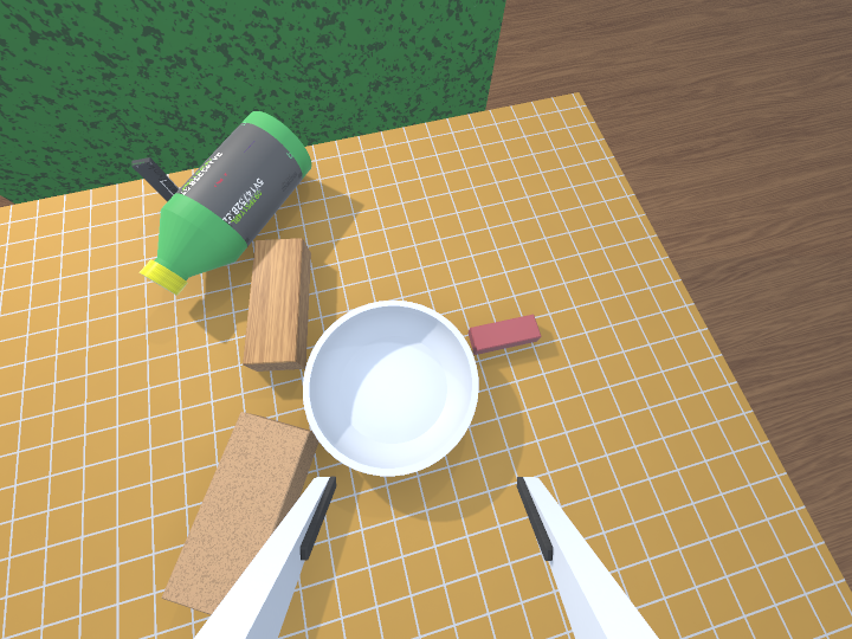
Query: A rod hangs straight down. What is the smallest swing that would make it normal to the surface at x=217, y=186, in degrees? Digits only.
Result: 16
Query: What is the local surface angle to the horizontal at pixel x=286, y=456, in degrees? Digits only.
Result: 0
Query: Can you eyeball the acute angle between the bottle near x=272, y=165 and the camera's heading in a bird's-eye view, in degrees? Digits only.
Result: 27
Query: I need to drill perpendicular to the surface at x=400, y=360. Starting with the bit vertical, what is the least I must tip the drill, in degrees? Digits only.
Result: 0
